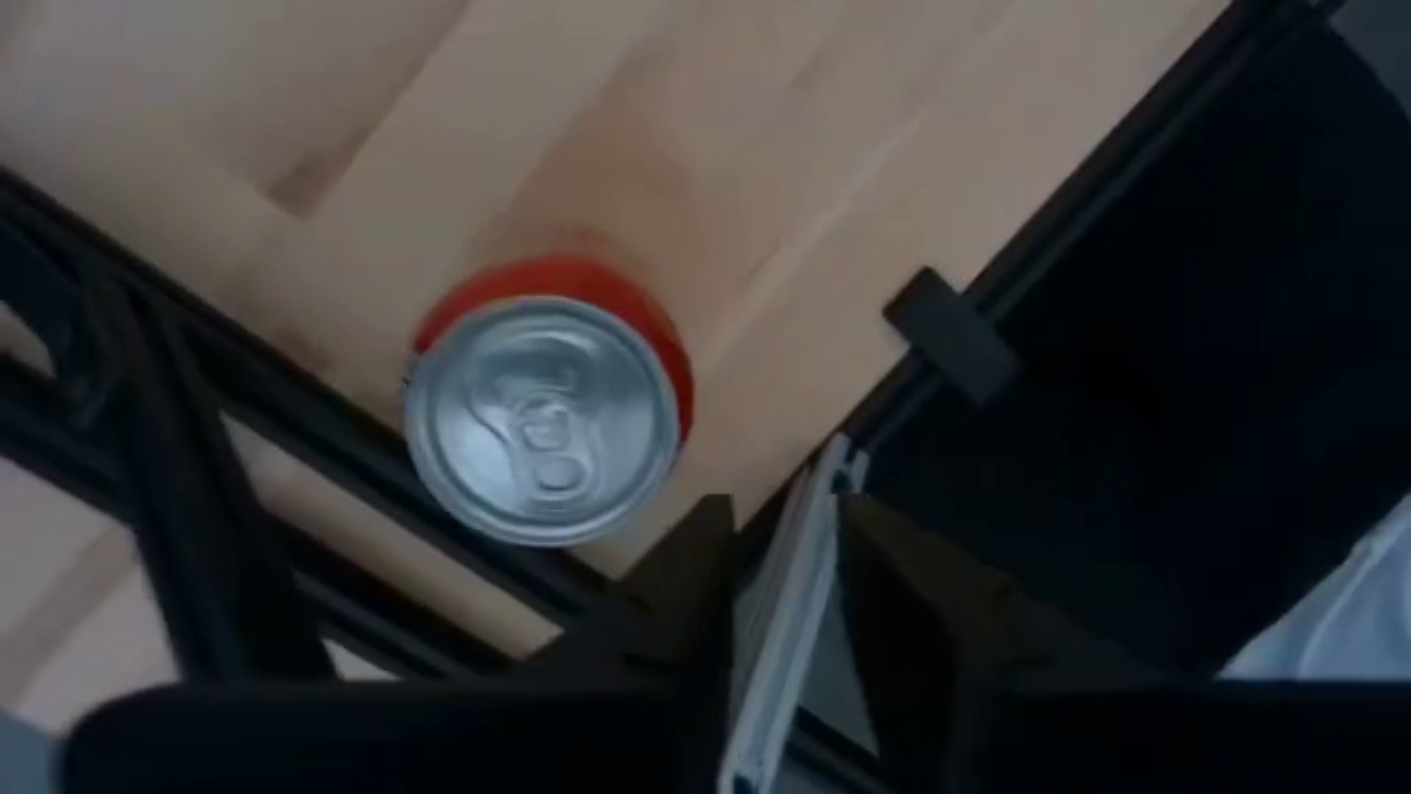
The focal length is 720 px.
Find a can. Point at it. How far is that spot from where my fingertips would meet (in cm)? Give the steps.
Where the fingertips would meet: pixel (777, 529), depth ≈ 11.0 cm
Can: pixel (545, 404), depth ≈ 14.7 cm
Ahead = object depth - fingertip depth = 14.7 - 11.0 = 3.7 cm
Right of the fingertips ≈ -4.4 cm
Down from the fingertips ≈ -1.9 cm
Total distance = sqrt(ahead^2 + right^2 + down^2) = sqrt(3.7^2 + (-4.4)^2 + (-1.9)^2) = 6.1 cm
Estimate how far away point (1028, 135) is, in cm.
27.2
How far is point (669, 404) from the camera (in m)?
0.152
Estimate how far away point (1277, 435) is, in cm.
32.4
